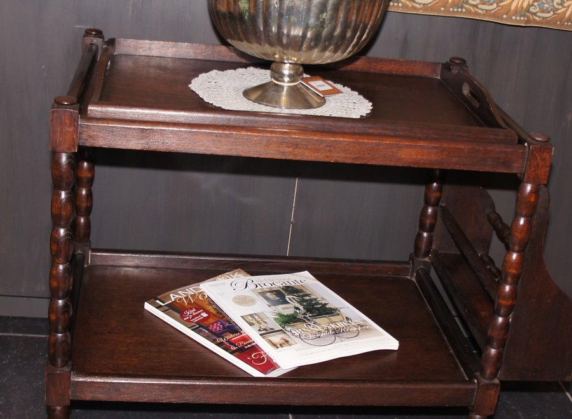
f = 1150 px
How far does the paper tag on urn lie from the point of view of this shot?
179 centimetres
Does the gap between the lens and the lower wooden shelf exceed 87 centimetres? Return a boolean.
true
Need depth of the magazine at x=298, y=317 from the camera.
184 centimetres
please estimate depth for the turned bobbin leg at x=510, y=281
168 centimetres
